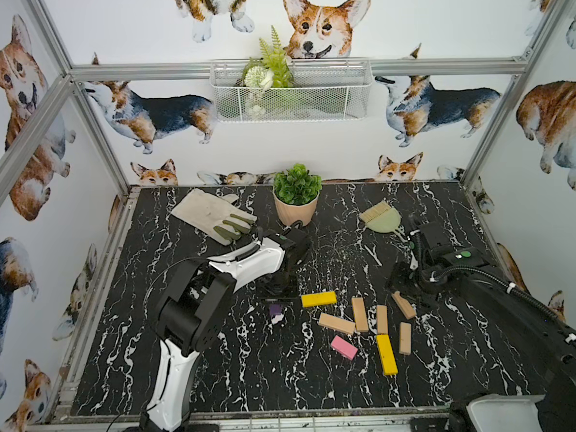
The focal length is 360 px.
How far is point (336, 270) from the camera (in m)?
1.03
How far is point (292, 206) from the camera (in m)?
1.03
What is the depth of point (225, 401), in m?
0.81
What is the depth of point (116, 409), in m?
0.80
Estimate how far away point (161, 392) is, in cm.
60.8
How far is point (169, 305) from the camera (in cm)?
55.7
